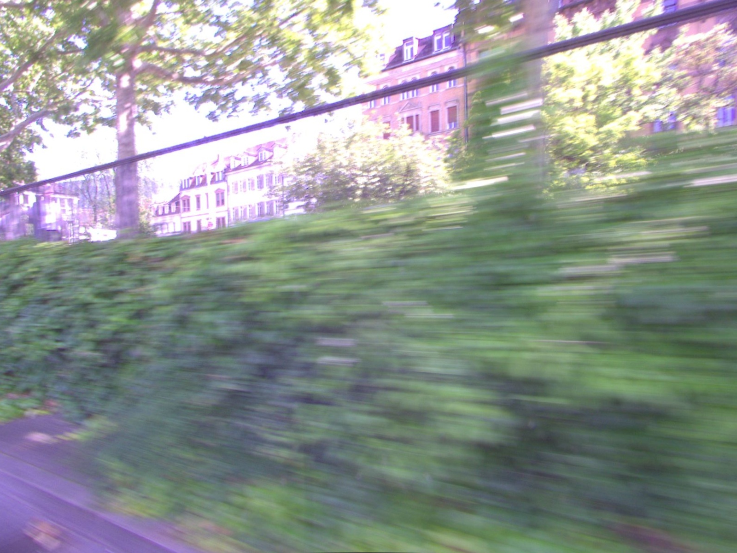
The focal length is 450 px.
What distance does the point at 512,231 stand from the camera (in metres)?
2.28

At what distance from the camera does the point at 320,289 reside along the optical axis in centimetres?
267

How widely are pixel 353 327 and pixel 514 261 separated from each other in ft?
2.95

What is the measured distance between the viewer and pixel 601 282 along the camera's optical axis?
2117mm

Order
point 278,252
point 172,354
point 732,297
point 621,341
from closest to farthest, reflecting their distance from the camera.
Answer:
point 732,297 → point 621,341 → point 278,252 → point 172,354

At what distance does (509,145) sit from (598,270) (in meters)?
0.93

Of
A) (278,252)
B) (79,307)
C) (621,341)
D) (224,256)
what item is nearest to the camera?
(621,341)

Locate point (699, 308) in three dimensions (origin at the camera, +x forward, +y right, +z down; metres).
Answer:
(1.89, 1.37, 0.13)

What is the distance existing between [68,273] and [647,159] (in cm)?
464

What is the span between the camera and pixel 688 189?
220cm

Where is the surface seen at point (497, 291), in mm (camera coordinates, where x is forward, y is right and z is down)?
(2280, 646, 72)

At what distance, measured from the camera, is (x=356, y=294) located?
8.13 ft

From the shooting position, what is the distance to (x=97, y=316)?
3.99m

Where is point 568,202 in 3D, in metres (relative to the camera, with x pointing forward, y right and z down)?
(2.33, 1.02, -0.36)

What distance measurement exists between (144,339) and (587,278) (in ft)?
11.1

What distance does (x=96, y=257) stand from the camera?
4528mm

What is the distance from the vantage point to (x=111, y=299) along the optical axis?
4.05m

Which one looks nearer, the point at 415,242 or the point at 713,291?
the point at 713,291

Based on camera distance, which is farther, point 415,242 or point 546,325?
point 415,242

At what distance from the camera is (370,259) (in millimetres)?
2483

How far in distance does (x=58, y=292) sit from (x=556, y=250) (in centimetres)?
458

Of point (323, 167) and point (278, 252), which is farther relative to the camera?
point (323, 167)

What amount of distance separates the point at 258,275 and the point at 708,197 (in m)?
2.40
